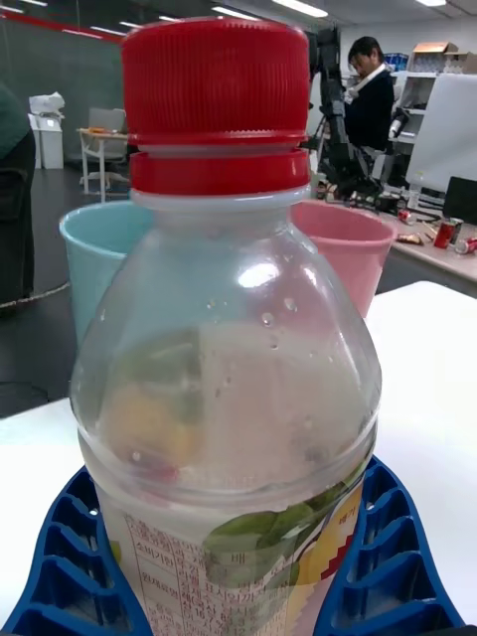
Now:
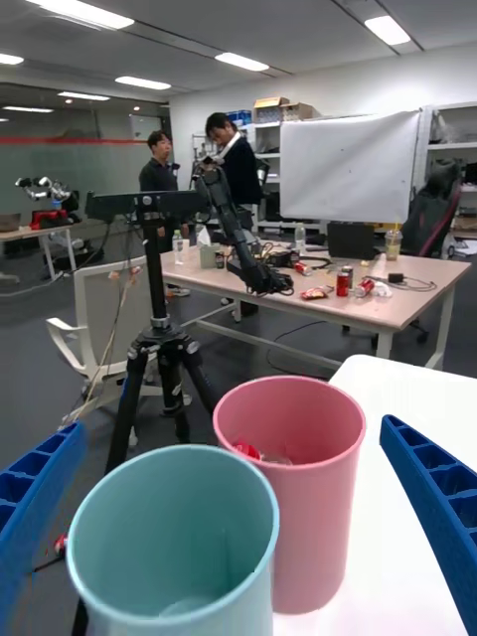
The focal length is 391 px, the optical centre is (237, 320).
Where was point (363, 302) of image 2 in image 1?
[462, 259]
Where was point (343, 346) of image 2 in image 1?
hidden
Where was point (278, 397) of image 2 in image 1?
[317, 226]
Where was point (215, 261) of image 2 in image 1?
[316, 191]
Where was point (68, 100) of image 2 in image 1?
[220, 15]
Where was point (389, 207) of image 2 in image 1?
out of view
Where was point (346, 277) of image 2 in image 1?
[450, 228]
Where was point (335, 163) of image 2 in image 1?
out of view
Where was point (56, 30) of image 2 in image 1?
out of view
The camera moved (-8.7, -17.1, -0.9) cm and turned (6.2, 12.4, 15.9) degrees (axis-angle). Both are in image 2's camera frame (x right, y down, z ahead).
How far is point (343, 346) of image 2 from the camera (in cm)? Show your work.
Match in image 1: hidden, so can't triangulate
Depth ≈ 291.0 cm
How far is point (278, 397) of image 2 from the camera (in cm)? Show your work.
Match in image 1: (317, 226)
Lens distortion: small
Without the rotation = (317, 226) rotated by (-6.2, -12.4, -15.9) degrees = (210, 264)
Disparity in y = 264 − 397 = -133 px
Pixels from centre = 264 − 320 = -56 px
Depth = (focal length × move down − pixels from centre × move ahead) / disparity = (391 × (-17.1) − (-56) × (-0.9)) / (-133) = (-6686.1 − 50.4) / (-133) = -6736.5 / (-133) = 50.7 cm
